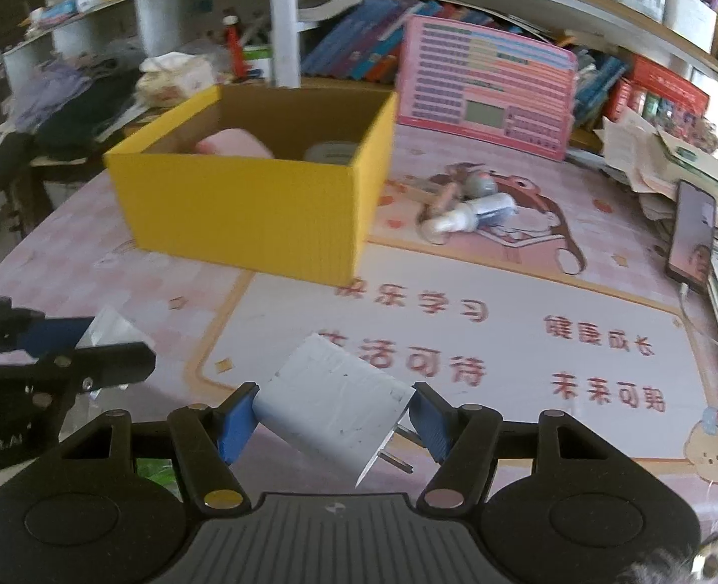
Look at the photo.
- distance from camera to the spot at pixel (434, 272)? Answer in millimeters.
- Looks like 357 mm.
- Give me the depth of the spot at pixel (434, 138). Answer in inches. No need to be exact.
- It's roughly 23 in from the lens.
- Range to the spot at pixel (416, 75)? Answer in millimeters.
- Estimated at 581 mm.
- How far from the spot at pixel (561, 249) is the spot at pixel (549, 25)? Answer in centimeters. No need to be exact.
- ~60 cm
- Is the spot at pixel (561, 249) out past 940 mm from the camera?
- nope
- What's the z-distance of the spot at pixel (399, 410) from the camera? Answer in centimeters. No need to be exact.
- It's roughly 12 cm from the lens.
